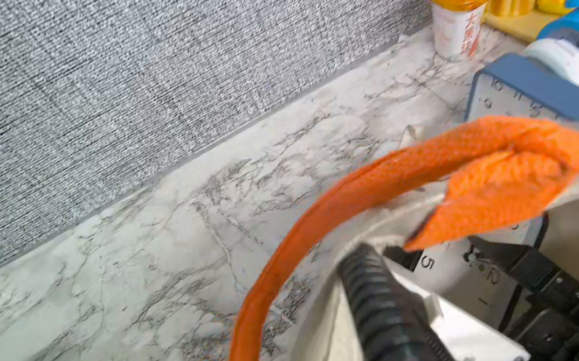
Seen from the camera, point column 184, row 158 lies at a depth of 24.3 inches.
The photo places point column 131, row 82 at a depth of 20.7 inches.
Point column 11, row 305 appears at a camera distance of 20.2 inches.
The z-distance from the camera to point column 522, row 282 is 8.1 inches.
